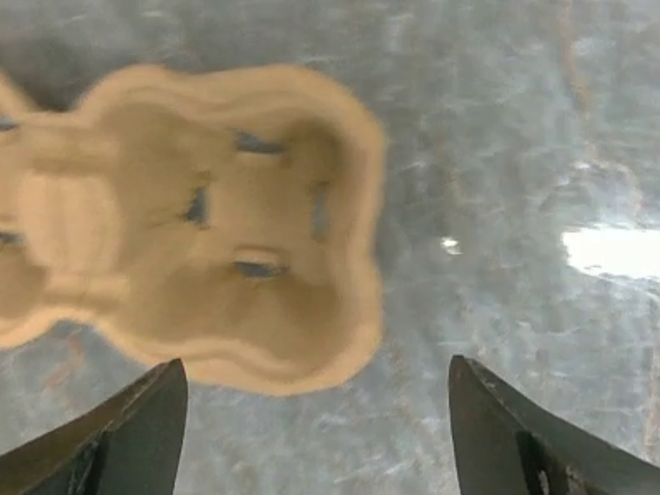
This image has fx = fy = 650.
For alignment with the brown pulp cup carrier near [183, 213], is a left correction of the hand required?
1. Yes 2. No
1.
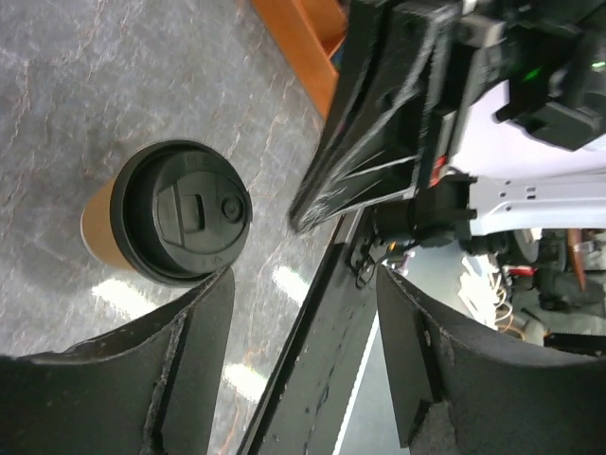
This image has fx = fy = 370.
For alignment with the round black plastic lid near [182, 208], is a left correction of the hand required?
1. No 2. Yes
2.
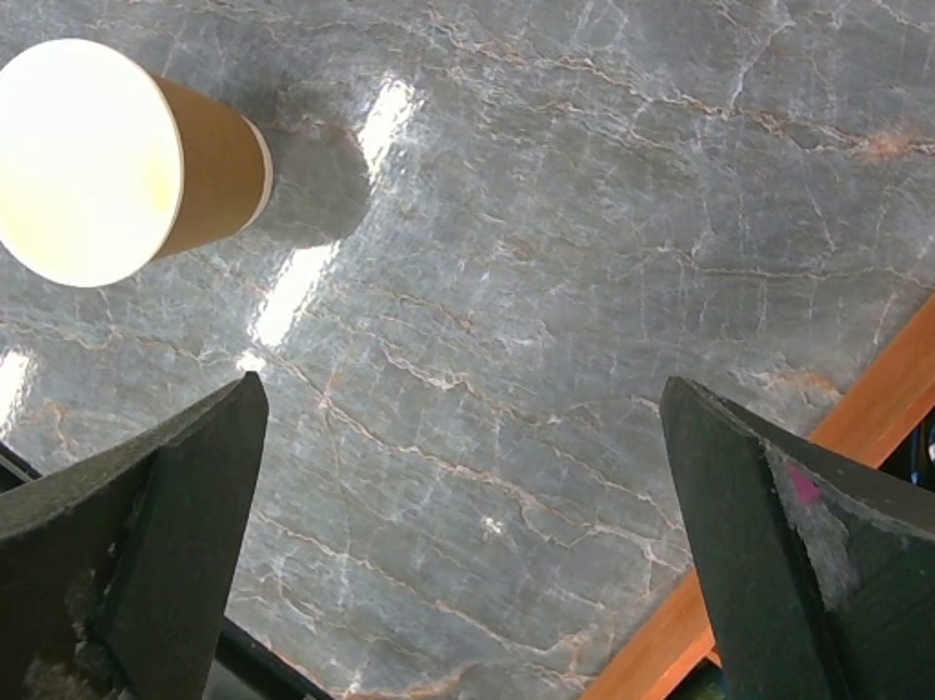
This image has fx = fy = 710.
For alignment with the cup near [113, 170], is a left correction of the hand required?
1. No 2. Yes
2.
